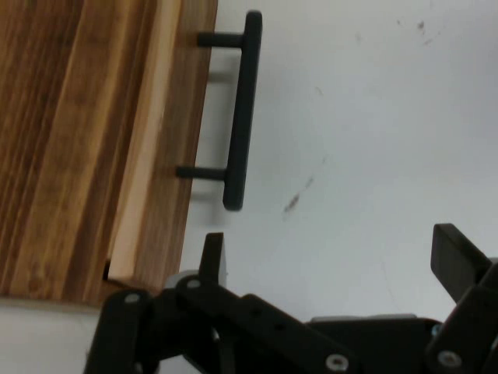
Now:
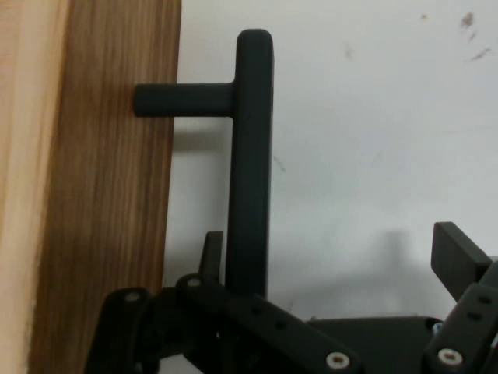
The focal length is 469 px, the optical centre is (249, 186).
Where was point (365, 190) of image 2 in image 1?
[365, 105]
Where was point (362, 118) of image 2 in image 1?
[366, 73]
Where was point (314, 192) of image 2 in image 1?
[339, 105]
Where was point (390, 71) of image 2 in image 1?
[381, 51]
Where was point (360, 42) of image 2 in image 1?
[366, 37]
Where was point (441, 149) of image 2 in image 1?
[404, 88]
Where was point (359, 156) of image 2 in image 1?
[363, 90]
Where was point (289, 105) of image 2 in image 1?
[328, 65]
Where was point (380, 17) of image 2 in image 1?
[377, 26]
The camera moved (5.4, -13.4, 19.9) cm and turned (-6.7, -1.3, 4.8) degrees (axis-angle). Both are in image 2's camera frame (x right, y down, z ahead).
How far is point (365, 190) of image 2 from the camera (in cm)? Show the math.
Same point in image 1: (365, 105)
Lens distortion: small
Without the rotation = (365, 105) rotated by (6.7, 1.3, -4.8) degrees = (370, 36)
Shift in y = 36 - 190 = -154 px
Pixels from centre = 36 - 186 = -150 px
Depth = (focal length * move down - pixels from centre * move ahead) / shift = (469 * (-13.4) - (-150) * 19.9) / (-154) = (-6284.6 - (-2985)) / (-154) = -3299.6 / (-154) = 21.4 cm
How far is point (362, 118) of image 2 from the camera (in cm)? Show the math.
Same point in image 1: (366, 73)
Lens distortion: small
Without the rotation = (366, 73) rotated by (6.7, 1.3, -4.8) degrees = (369, 2)
Shift in y = 2 - 118 = -116 px
Pixels from centre = 2 - 186 = -184 px
Depth = (focal length * move down - pixels from centre * move ahead) / shift = (469 * (-13.4) - (-184) * 19.9) / (-116) = (-6284.6 - (-3661.6)) / (-116) = -2623 / (-116) = 22.6 cm
